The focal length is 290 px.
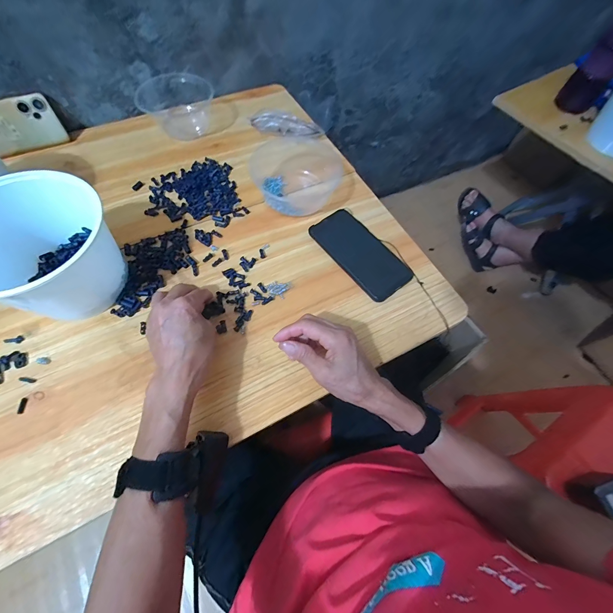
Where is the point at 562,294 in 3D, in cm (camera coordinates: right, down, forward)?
(90.8, -4.2, 102.6)

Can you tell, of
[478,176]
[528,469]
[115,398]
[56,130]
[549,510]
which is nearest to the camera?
[549,510]

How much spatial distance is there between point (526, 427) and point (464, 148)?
1178 mm

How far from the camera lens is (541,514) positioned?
0.287 meters

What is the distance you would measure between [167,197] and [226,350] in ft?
0.958

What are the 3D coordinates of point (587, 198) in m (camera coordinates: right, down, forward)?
(0.742, -0.286, 0.766)

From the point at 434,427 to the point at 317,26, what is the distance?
0.825 metres

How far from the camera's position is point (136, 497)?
0.769 feet

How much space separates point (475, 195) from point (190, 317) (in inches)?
41.20

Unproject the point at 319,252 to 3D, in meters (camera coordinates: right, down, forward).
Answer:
(0.020, -0.084, 0.450)

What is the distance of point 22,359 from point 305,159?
0.502 m

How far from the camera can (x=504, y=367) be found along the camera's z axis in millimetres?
957

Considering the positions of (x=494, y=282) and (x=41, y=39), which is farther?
(x=494, y=282)

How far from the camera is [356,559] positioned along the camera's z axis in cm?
26.8

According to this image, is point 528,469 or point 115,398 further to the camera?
point 528,469

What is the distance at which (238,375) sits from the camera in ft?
1.211

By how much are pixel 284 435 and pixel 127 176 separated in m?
0.636

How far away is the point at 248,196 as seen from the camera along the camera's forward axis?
495mm

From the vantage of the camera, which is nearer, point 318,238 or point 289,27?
point 318,238

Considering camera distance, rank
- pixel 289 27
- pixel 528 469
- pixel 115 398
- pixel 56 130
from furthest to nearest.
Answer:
1. pixel 289 27
2. pixel 56 130
3. pixel 528 469
4. pixel 115 398

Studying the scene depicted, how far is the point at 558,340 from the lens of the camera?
3.214 feet

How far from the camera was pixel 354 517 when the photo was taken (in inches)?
12.07

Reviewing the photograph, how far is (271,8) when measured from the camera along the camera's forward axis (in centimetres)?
56.3
